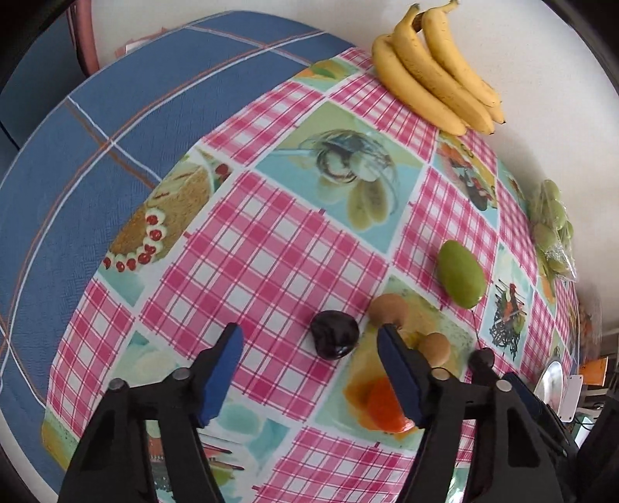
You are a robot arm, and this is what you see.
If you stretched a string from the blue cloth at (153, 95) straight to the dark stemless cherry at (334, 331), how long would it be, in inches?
10.6

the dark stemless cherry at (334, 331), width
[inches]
1.1

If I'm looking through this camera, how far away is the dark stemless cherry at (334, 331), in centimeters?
12.5

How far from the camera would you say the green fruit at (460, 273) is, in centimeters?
15.1

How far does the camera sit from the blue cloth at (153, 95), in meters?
0.154

